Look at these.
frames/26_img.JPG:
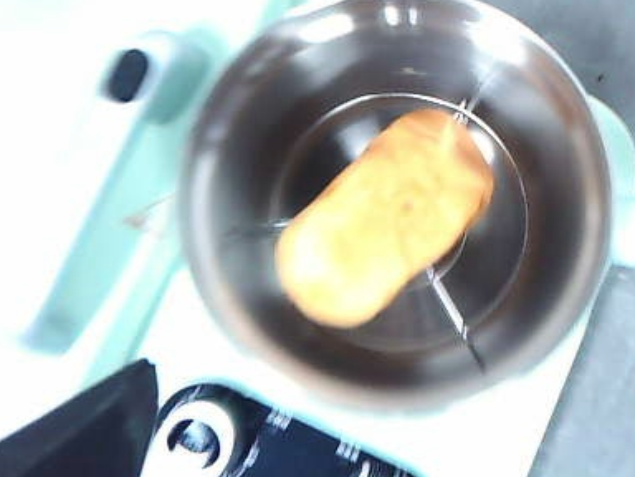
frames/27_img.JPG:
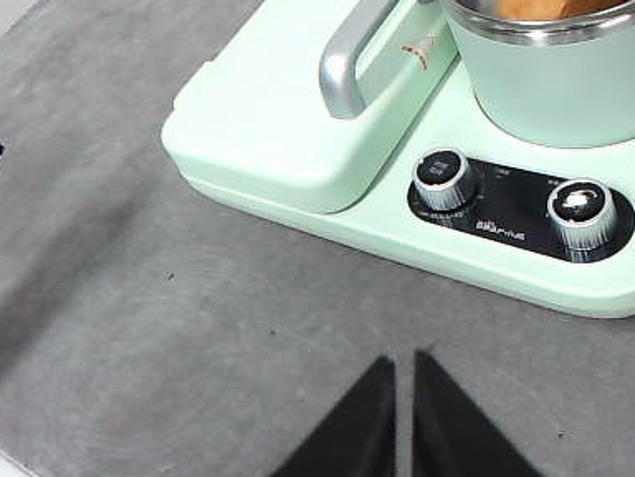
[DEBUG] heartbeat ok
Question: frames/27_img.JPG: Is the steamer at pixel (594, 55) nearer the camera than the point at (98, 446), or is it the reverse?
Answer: The steamer at pixel (594, 55)

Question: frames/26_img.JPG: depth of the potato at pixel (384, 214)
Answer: About 10.3 inches

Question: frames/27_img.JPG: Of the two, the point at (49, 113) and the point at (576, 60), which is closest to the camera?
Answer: The point at (576, 60)

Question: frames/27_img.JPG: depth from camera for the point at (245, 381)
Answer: About 19.0 inches

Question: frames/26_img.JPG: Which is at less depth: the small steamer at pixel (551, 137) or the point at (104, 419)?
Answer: The point at (104, 419)

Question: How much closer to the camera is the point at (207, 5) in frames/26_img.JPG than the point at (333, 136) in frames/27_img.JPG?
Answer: 5.1 inches

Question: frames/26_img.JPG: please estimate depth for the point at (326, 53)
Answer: About 10.5 inches

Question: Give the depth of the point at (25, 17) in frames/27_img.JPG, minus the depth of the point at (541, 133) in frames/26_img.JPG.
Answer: 26.7 inches

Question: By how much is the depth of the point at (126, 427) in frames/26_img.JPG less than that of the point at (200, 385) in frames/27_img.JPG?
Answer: 15.1 inches

